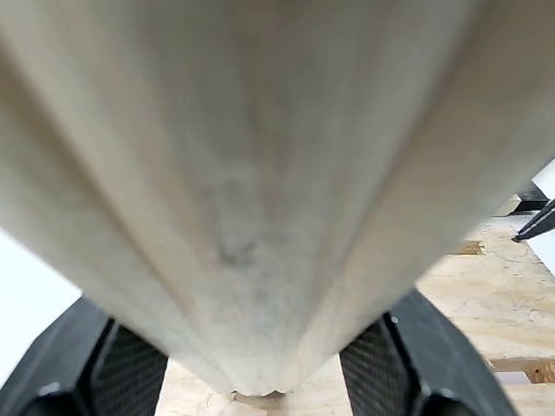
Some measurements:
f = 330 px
What's the spatial distance between point (392, 20) and the spot located at (241, 144), in millimetres?
20 millimeters

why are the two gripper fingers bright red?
They aren't red, they're black.

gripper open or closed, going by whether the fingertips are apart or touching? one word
Open

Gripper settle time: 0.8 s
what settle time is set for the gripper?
The gripper settle time is 0.8 s.

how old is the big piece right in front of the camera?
Can't tell from a photo.

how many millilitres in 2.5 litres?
2.5 litres is 2500 millilitres.

